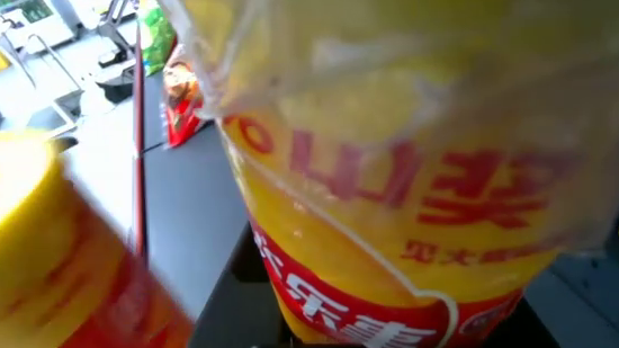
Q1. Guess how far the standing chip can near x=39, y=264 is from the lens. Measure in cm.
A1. 10.3

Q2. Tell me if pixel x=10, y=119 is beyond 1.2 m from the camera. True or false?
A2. true

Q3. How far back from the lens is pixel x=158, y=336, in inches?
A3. 5.7

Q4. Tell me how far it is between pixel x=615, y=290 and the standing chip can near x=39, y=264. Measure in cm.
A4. 26.7

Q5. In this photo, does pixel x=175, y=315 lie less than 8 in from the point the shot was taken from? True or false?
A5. true

